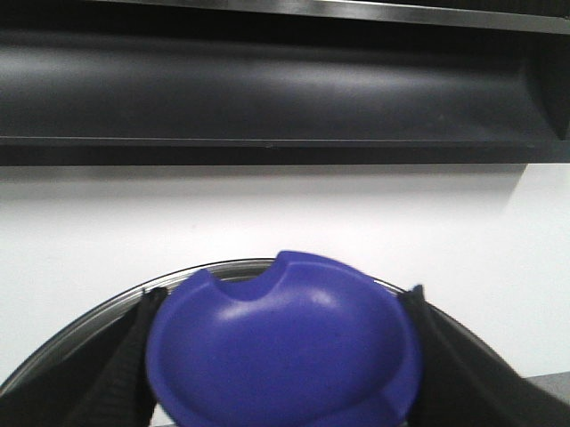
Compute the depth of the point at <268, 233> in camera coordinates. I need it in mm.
451 mm

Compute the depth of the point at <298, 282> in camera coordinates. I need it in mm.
106 mm

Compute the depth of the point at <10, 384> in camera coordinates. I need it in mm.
179 mm

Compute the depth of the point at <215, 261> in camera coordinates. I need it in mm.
445 mm

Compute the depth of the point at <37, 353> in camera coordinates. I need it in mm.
221 mm

